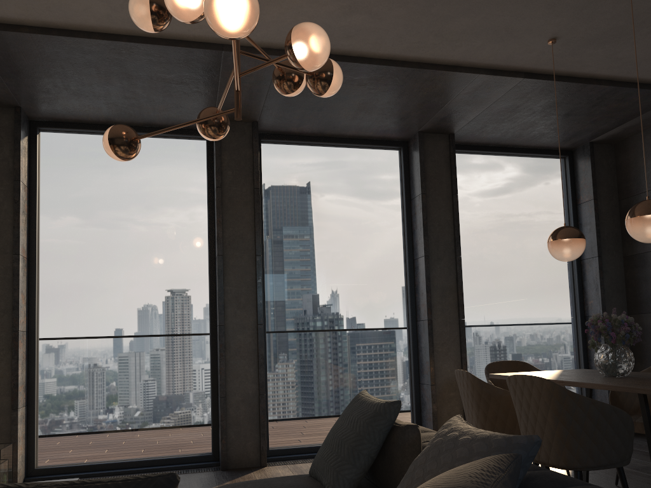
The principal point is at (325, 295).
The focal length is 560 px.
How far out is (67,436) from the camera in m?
4.66

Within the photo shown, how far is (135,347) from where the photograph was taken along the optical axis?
4853mm

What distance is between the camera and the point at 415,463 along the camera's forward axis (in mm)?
1977

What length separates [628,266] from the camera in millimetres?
5773

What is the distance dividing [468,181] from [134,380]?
3773 mm

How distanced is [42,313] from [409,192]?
3.52 m

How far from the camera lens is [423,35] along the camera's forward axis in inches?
148

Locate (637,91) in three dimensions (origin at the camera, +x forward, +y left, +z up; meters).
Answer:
(4.65, -2.58, 1.69)

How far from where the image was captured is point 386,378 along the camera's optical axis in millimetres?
5380

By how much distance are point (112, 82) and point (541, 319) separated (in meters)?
4.57

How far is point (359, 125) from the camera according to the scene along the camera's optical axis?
16.9 feet

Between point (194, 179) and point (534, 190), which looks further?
point (534, 190)

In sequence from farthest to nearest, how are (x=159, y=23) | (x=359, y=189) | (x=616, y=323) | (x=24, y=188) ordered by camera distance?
(x=359, y=189), (x=24, y=188), (x=616, y=323), (x=159, y=23)

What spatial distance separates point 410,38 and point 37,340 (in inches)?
148

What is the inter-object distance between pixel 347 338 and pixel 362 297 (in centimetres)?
42

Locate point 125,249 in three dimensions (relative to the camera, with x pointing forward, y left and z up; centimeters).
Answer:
(491, 175, 40)

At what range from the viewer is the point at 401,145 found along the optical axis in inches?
220

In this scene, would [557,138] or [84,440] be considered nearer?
[84,440]

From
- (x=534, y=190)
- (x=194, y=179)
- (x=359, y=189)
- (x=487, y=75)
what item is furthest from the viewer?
(x=534, y=190)

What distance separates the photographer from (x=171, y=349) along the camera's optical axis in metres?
4.92

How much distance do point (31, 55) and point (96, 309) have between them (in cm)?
202

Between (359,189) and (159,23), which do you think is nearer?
(159,23)

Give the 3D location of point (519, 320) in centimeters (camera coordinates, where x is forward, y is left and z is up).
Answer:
(578, -200, -26)
